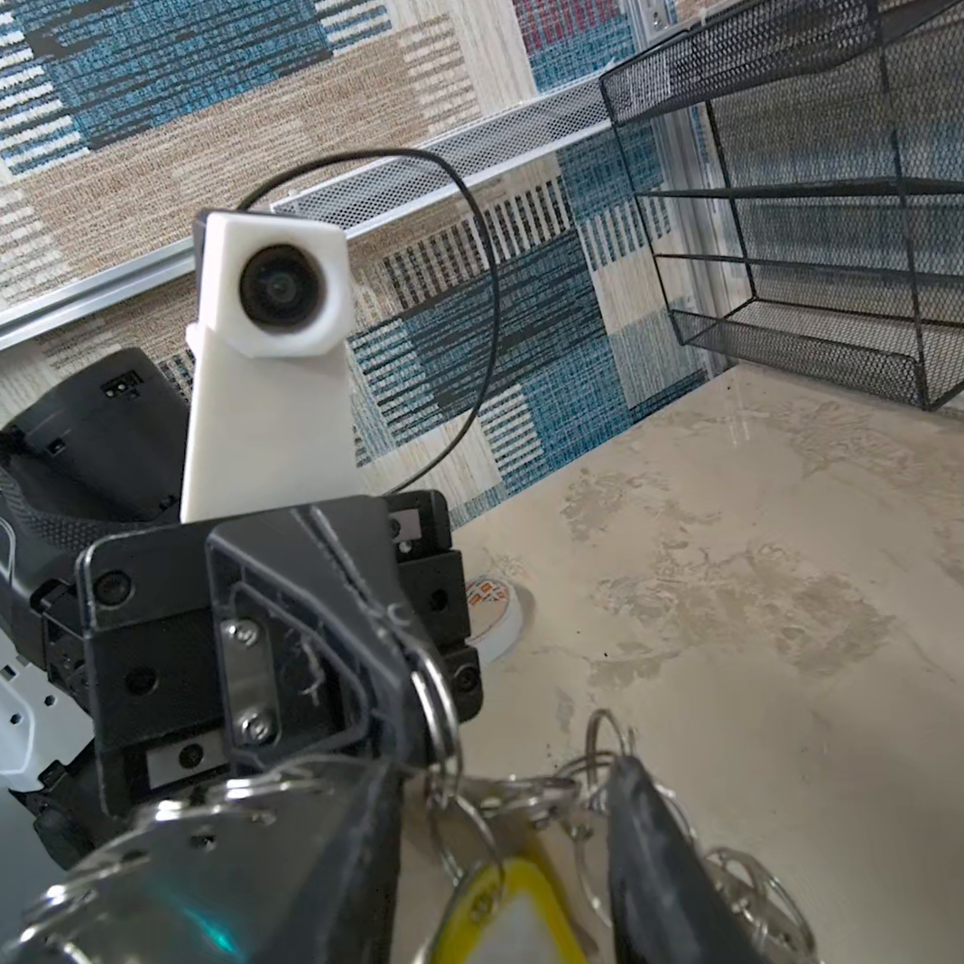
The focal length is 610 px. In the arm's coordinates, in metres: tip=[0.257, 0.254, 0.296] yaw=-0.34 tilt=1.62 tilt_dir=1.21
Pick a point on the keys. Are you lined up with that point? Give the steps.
Keys: pixel (517, 929)
Going straight down, the gripper lands at: (522, 837)
Gap right in the picture ≈ -0.003 m
Gap up in the picture ≈ -0.009 m
Picture right, in the arm's axes = (cos(yaw), sin(yaw)) = (cos(-0.34), sin(-0.34)) = (0.943, -0.333)
Picture up, in the arm's axes = (-sin(yaw), cos(yaw)) = (0.333, 0.943)
Move = gap right × picture right + gap up × picture up = -0.003 × (0.943, -0.333) + (-0.009) × (0.333, 0.943) = (-0.006, -0.007) m
Goal = tip + move = (0.257, 0.254) + (-0.006, -0.007) = (0.251, 0.247) m
Length of the move = √((-0.006)² + (-0.007)²) = 0.009 m
Lined up (within 0.02 m)? 0.009 < 0.02, so yes
